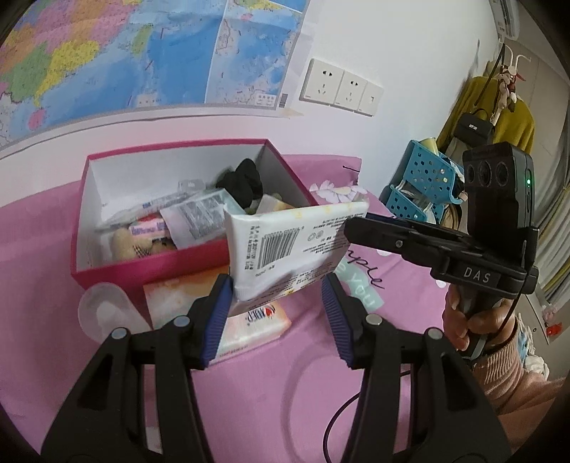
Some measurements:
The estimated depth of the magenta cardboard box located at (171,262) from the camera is 17.7 cm.
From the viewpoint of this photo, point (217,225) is 22.9 cm away.
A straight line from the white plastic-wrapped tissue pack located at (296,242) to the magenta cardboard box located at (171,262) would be 12.1 cm long.
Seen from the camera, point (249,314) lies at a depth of 18.9 cm.
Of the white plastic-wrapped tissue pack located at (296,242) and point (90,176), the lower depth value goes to the white plastic-wrapped tissue pack located at (296,242).
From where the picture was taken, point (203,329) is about 7.1 cm away.
